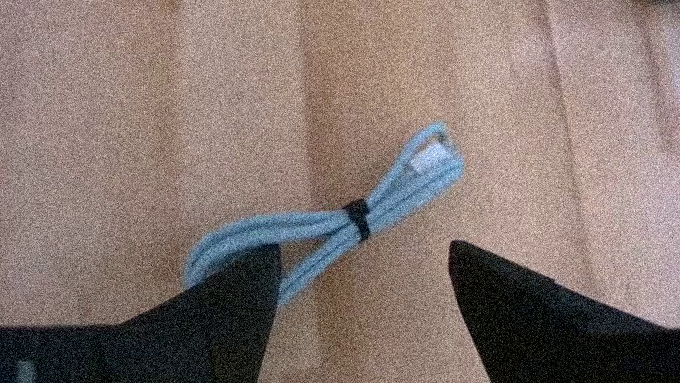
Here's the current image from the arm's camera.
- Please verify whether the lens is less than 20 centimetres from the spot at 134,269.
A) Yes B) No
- A) Yes
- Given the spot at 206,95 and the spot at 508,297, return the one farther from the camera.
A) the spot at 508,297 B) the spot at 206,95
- B) the spot at 206,95
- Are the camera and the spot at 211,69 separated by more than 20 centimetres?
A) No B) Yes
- A) No
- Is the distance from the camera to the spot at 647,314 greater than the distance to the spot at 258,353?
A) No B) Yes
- B) Yes
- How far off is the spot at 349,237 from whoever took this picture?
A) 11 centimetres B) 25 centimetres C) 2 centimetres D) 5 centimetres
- A) 11 centimetres
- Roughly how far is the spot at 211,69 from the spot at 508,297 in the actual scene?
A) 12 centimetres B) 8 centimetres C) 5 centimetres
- A) 12 centimetres
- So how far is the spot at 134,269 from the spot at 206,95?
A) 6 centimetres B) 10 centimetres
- A) 6 centimetres
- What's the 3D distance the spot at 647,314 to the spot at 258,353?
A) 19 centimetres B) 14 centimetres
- A) 19 centimetres
